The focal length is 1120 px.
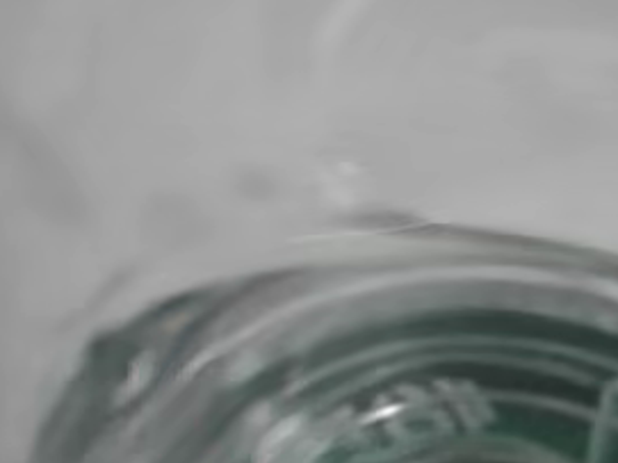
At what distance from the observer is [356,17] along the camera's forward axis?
33.3 cm

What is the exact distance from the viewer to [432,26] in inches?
12.94

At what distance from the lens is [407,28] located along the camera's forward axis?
1.078ft

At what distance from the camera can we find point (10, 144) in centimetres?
28.3

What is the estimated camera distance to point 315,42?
1.063ft
